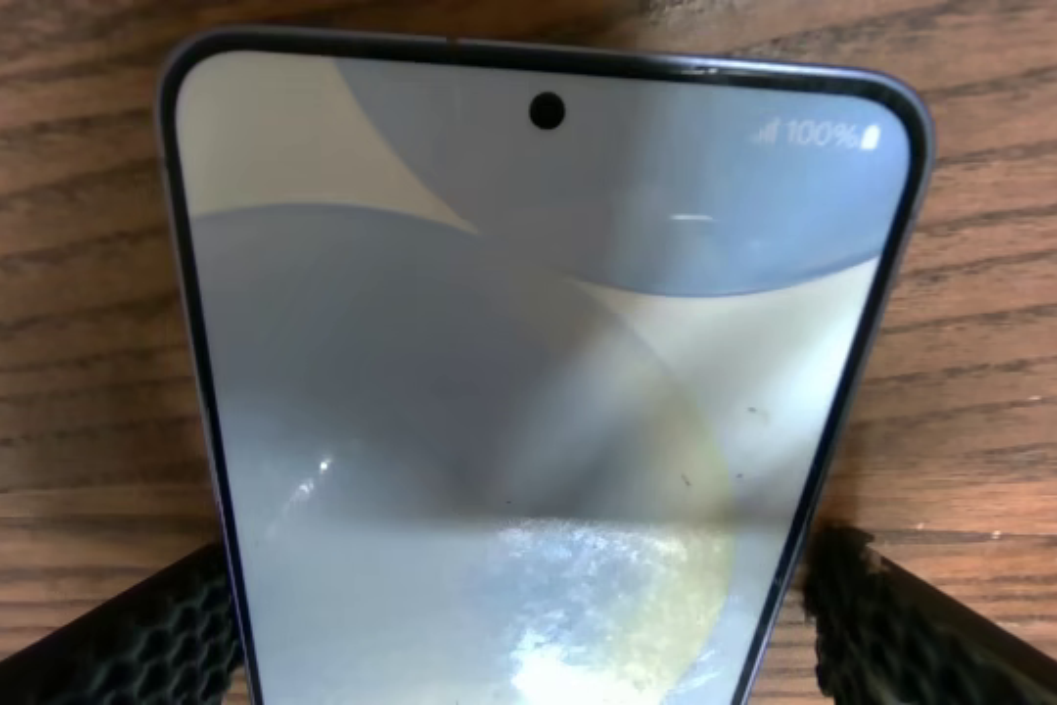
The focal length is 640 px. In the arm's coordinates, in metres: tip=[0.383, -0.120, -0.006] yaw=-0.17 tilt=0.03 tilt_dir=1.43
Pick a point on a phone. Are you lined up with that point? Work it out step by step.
Phone: pixel (541, 247)
Spot straight below the gripper: (504, 578)
Offset right in the image: about 0.003 m
Offset up in the image: about 0.051 m
Image right, in the arm's axes = (cos(yaw), sin(yaw)) = (cos(-0.17), sin(-0.17)) = (0.986, -0.169)
Image up, in the arm's axes = (-sin(yaw), cos(yaw)) = (0.169, 0.986)
Move = offset right * image right + offset up * image up = 0.003 * (0.986, -0.169) + 0.051 * (0.169, 0.986) = (0.012, 0.050) m
New position = tip + move = (0.383, -0.120) + (0.012, 0.050) = (0.395, -0.070) m
Length of the move = sqrt(0.012^2 + 0.050^2) = 0.051 m
Lined up (within 0.02 m)? 0.051 >= 0.02, so no
